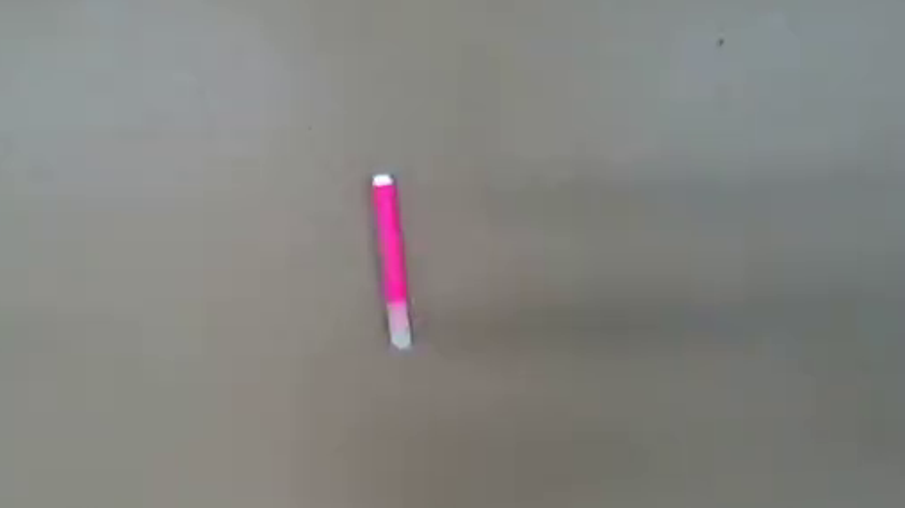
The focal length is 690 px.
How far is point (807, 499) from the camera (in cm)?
57.9
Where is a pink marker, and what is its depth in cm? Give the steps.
Pixel: (391, 237)
Endpoints: (383, 174), (401, 348)
Span in pixels = √((401 − 383)² + (348 − 174)²) = 175 px
Real span ≈ 13.5 cm
Distance = focal length × real span / span in pixels = 690 × 13.5 / 175 = 53.2 cm
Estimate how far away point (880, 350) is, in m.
0.54
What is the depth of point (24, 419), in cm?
57.6
